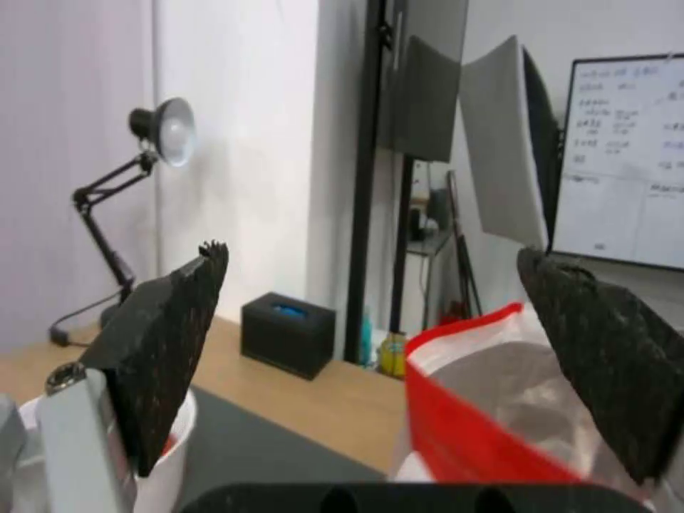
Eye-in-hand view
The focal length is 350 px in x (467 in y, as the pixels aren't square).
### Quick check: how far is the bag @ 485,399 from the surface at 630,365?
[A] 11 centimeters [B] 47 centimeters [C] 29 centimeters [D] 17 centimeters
C

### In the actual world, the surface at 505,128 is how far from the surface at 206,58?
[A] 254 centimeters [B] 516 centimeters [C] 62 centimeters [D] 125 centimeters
D

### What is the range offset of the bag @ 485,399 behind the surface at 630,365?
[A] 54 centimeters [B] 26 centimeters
B

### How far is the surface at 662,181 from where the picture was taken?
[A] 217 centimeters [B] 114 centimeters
A

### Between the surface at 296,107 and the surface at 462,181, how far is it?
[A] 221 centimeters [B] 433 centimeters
A

